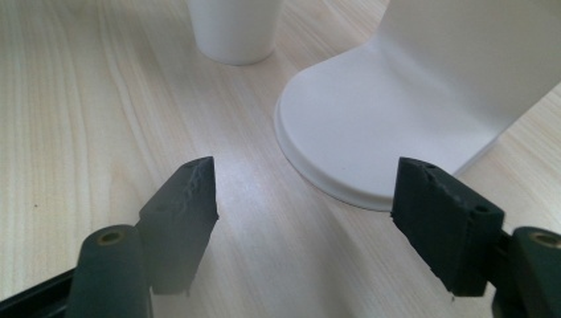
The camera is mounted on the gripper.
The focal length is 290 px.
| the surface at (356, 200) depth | 13.5 cm |
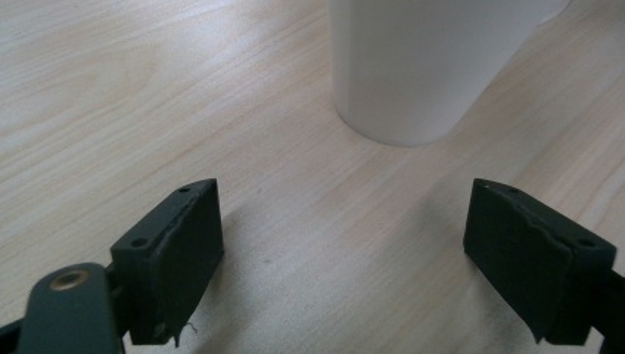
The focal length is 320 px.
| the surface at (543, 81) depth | 14.1 cm |
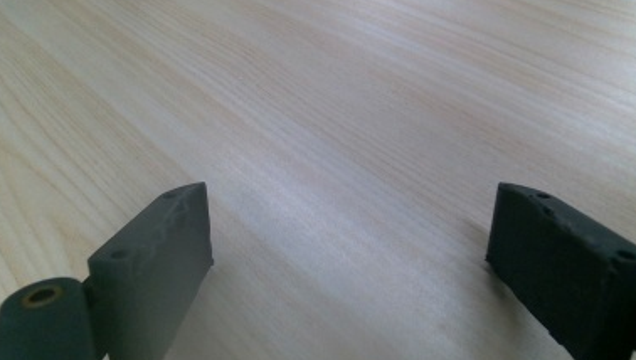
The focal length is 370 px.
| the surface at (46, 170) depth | 13.0 cm |
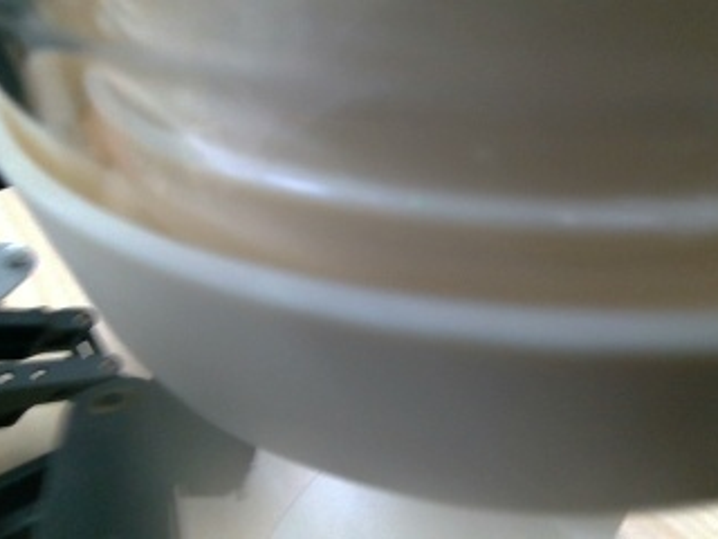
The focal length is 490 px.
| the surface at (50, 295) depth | 30.3 cm |
